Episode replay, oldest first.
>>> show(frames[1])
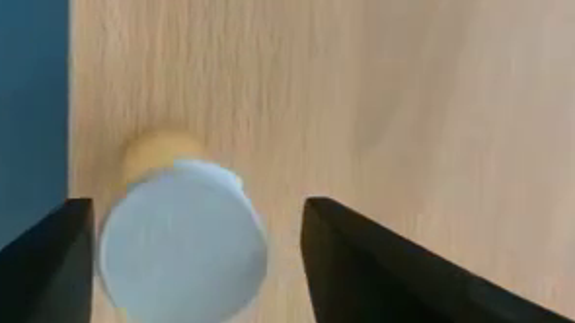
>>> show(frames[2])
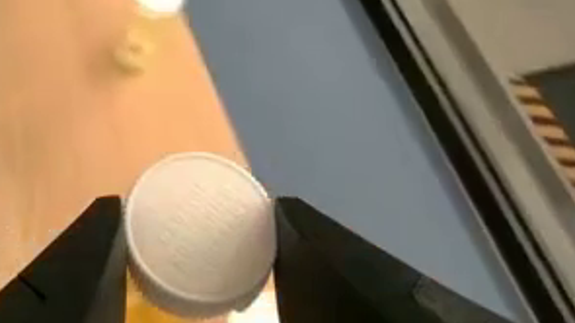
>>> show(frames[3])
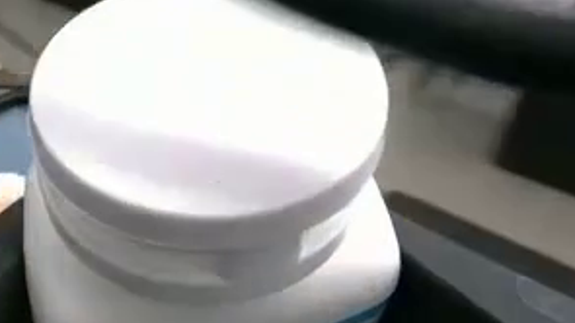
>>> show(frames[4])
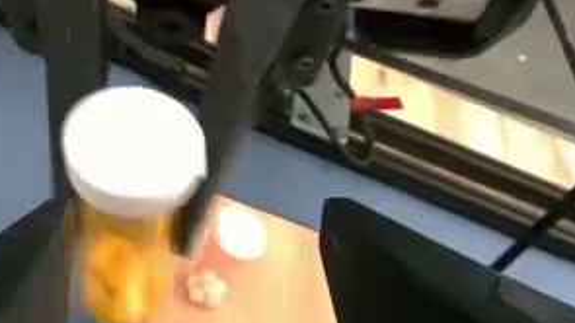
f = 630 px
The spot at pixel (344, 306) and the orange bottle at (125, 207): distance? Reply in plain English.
Around 4.0 centimeters, point to point.
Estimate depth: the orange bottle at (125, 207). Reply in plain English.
11.1 centimeters.
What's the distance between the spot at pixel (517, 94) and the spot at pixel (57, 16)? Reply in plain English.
Estimated: 262.2 centimeters.
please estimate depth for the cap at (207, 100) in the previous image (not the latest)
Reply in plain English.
About 7.2 centimeters.
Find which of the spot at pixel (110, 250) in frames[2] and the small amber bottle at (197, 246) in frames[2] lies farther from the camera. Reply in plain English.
The farther one is the small amber bottle at (197, 246) in frames[2].
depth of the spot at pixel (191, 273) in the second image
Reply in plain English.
Roughly 10.1 centimeters from the viewpoint.
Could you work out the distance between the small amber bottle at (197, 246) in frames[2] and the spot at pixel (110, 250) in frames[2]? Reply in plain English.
~2.4 centimeters
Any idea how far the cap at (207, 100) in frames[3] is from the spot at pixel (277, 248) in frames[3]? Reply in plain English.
About 1.8 centimeters, straight-line.
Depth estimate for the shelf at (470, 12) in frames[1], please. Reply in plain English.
17.4 centimeters.
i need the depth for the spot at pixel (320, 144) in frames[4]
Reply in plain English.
Roughly 54.6 centimeters from the viewpoint.
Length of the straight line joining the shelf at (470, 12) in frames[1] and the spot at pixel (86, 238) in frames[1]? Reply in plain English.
About 12.3 centimeters.
